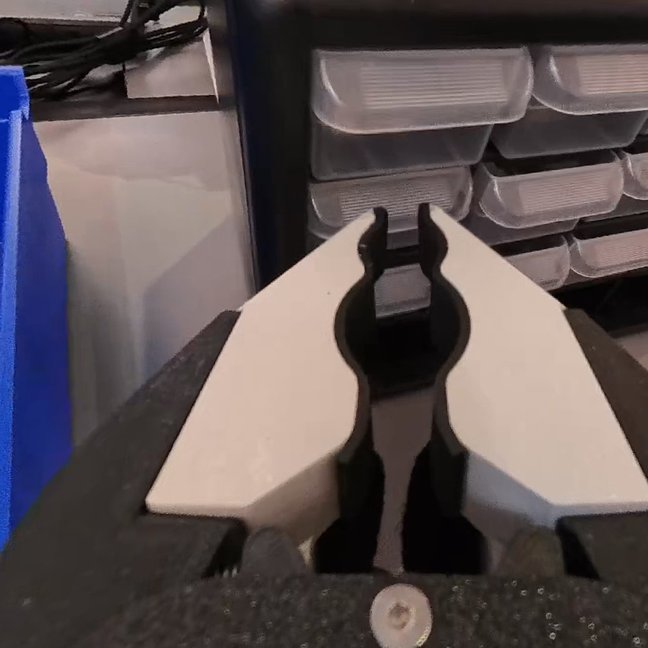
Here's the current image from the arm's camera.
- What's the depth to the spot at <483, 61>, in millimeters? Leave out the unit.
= 111
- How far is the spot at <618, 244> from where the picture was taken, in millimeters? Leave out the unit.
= 207
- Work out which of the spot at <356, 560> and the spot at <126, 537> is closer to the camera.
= spot at <126, 537>
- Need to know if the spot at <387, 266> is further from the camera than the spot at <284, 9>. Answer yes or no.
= yes
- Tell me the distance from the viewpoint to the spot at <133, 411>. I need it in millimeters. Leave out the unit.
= 84
